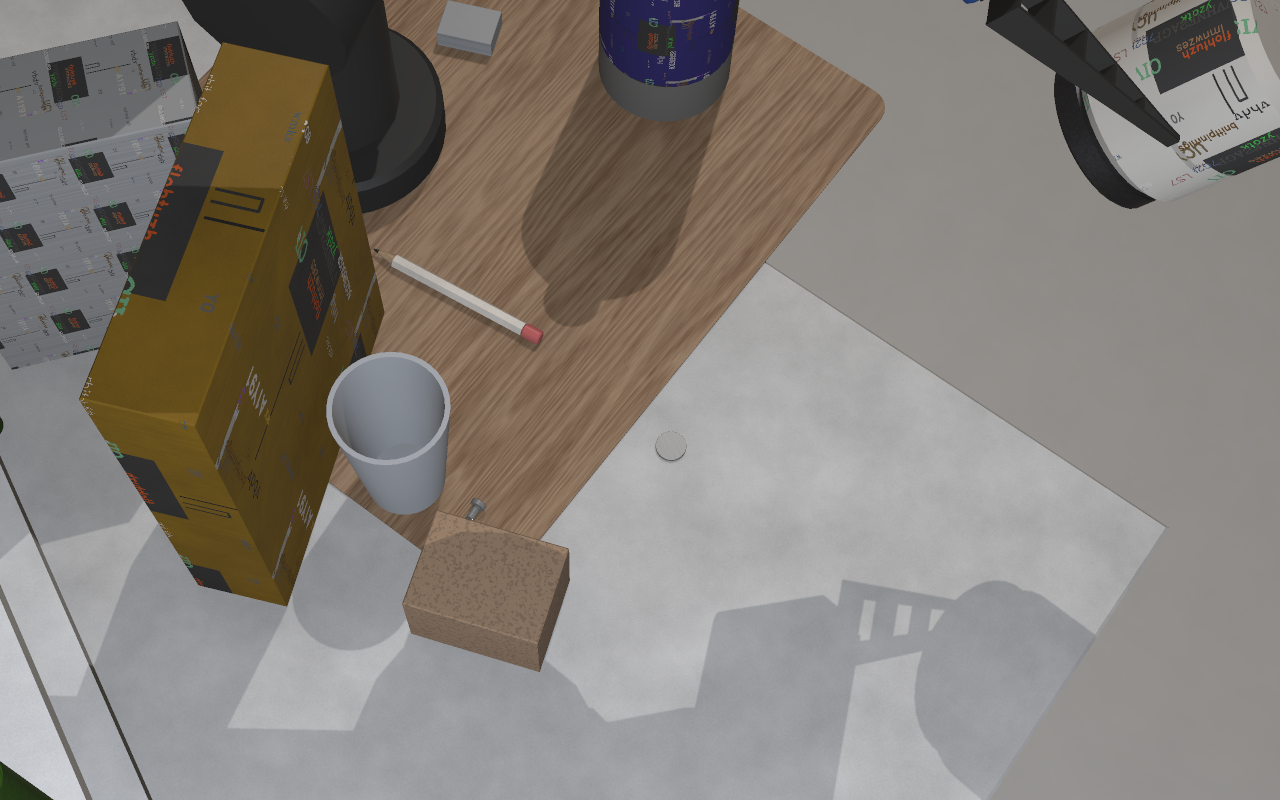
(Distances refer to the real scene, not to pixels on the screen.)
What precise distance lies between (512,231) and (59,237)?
287 millimetres

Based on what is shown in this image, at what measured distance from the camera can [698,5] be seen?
1.054 m

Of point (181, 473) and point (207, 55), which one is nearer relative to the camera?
point (181, 473)

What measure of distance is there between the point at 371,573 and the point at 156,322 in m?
0.281

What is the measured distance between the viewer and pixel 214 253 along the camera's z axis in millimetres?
812

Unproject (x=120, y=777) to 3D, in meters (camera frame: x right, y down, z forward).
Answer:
(-0.284, 0.206, 0.966)

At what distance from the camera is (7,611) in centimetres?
80.5

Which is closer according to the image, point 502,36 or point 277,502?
point 277,502

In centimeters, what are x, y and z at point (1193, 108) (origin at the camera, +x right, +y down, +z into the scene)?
(24.2, -12.8, 77.5)

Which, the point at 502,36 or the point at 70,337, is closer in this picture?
the point at 70,337

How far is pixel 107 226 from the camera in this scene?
96.7 cm

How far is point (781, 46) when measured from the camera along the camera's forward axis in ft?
3.909

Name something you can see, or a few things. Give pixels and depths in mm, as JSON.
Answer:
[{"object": "box", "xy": [241, 325], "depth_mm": 813}]

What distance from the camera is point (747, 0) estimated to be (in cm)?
211.9

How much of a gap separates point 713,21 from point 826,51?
1046 mm

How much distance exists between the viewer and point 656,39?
3.551 ft

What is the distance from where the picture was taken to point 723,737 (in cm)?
100.2

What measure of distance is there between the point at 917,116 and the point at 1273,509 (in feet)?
1.954
